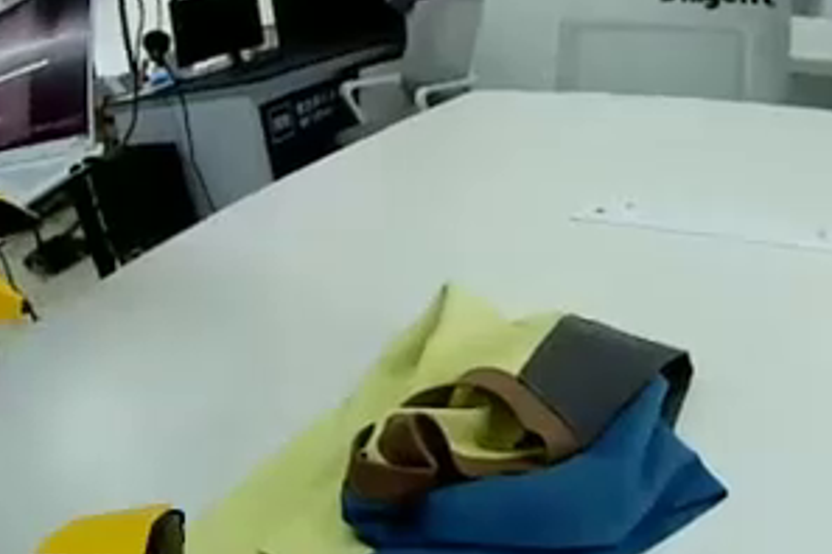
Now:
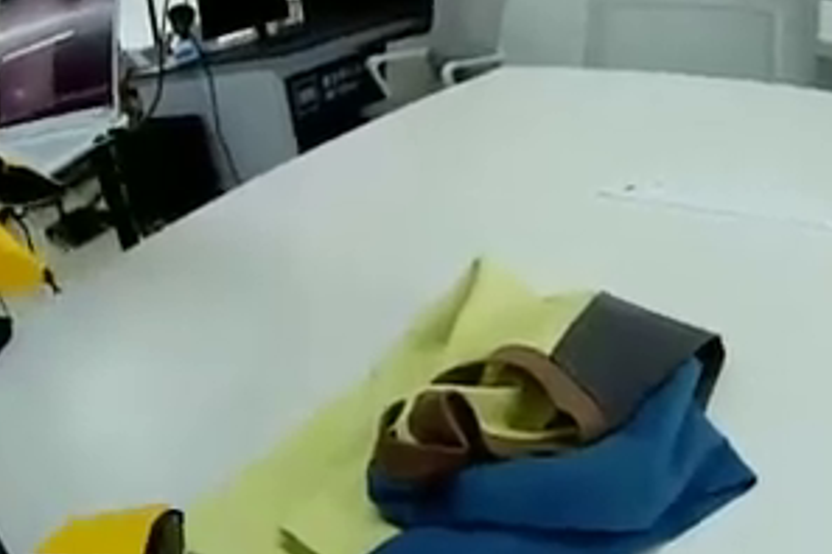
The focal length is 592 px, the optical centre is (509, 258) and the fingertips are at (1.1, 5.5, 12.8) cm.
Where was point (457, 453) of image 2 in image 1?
[427, 474]
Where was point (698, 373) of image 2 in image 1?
[665, 390]
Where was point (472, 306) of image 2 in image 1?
[441, 331]
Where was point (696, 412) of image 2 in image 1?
[664, 429]
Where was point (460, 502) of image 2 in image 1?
[432, 521]
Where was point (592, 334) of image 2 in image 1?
[558, 355]
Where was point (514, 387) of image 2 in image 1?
[482, 408]
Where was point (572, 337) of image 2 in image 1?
[539, 358]
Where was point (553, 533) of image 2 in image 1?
[524, 550]
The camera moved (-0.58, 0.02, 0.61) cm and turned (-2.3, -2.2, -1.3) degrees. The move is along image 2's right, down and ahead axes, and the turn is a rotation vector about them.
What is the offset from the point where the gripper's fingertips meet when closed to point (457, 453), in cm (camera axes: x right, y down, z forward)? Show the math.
In image 1: (427, 474)
Lens distortion: too large to triangulate
Estimated depth ≈ 23.2 cm
Right of the camera ≈ -2.1 cm
Down from the camera ≈ 8.0 cm
From the fingertips = (right, down, depth) - fingertips = (-2.1, 8.0, 23.2) - (1.1, 5.5, 12.8) = (-3.2, 2.5, 10.4) cm
Would closing now pinch that exact spot? no
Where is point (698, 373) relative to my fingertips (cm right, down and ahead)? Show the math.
In image 1: (665, 390)
Lens distortion: too large to triangulate
Estimated depth ≈ 29.8 cm
Right of the camera ≈ 10.0 cm
Down from the camera ≈ 6.1 cm
From the fingertips = (right, down, depth) - fingertips = (10.0, 6.1, 29.8) - (1.1, 5.5, 12.8) = (8.9, 0.6, 17.0) cm
Would closing now pinch that exact spot? no
